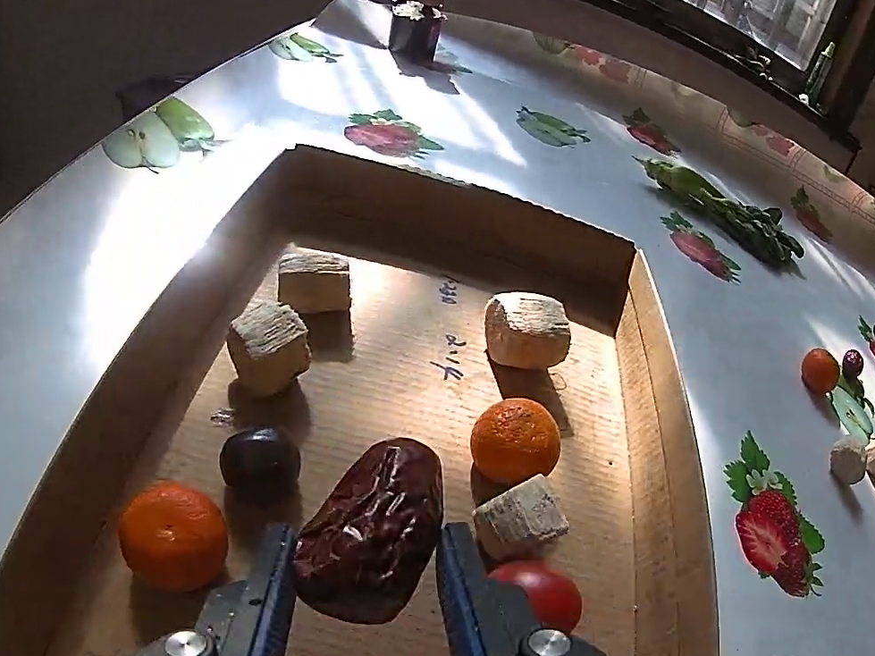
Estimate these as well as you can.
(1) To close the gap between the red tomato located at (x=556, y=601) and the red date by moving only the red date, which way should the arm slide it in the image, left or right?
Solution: right
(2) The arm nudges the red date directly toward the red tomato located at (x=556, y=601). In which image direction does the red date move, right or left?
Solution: right
